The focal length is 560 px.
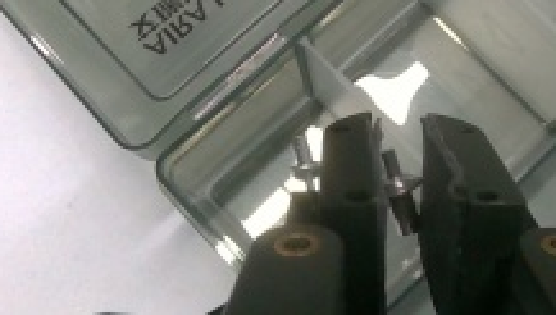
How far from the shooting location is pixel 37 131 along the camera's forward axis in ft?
0.624

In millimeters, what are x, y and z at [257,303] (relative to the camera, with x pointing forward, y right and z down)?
(69, -2, 18)

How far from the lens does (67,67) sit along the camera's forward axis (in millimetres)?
177

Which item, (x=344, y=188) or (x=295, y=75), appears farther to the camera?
(x=295, y=75)

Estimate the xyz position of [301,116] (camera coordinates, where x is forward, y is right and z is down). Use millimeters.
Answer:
(180, 8, -13)

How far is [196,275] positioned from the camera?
0.572 ft

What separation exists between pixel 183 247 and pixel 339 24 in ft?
0.284

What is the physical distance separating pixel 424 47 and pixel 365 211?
0.110 meters

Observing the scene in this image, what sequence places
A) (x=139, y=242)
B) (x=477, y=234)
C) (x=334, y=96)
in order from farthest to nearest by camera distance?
(x=139, y=242) → (x=334, y=96) → (x=477, y=234)

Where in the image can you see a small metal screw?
(395, 183)

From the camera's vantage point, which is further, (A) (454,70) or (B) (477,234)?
(A) (454,70)

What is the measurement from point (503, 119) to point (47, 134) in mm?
145

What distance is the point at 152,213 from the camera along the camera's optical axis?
0.180 meters

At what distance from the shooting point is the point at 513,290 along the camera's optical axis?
0.078 metres

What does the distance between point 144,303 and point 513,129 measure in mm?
128

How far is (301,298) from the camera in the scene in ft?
0.229

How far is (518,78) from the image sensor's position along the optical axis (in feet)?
0.540

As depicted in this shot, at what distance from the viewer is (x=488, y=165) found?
0.092 meters
